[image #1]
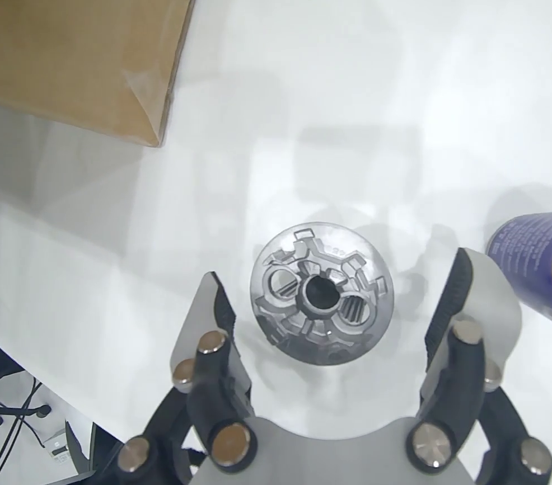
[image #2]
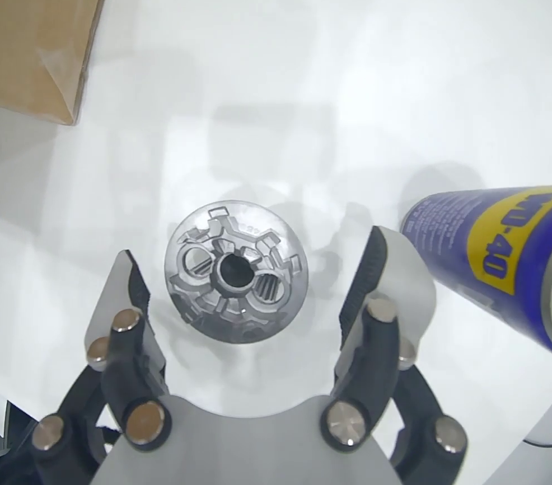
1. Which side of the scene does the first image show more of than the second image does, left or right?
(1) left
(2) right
(1)
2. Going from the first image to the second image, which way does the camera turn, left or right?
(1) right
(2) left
(1)
